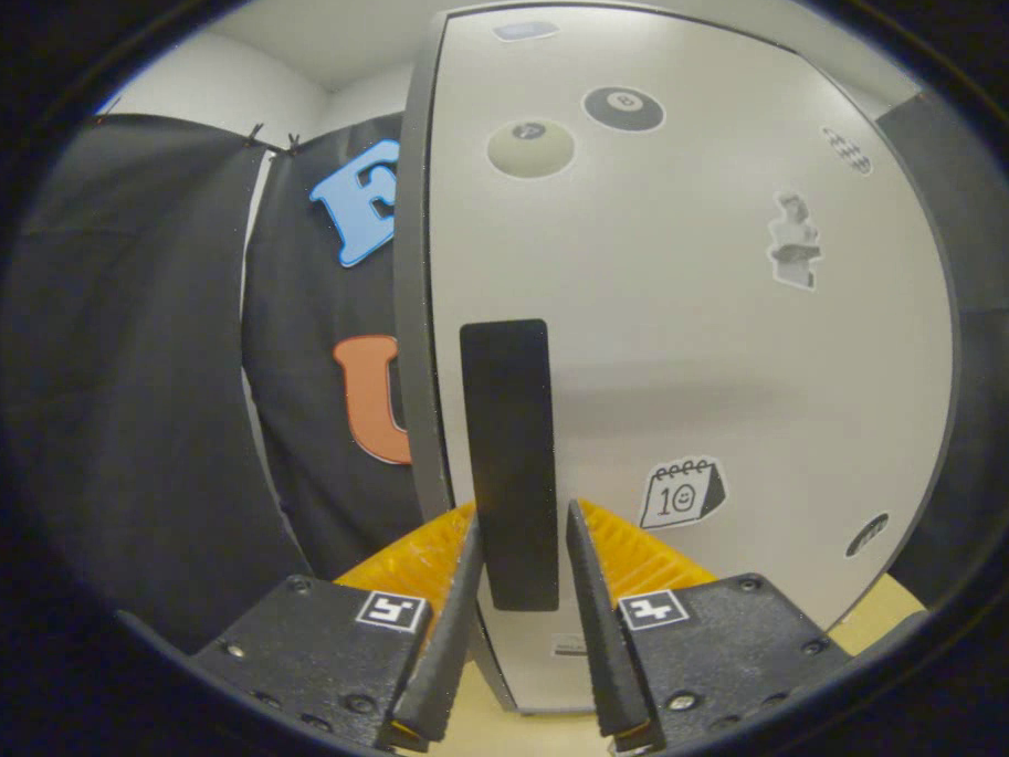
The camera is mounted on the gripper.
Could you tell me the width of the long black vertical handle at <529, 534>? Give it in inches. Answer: Approx. 1.1 inches
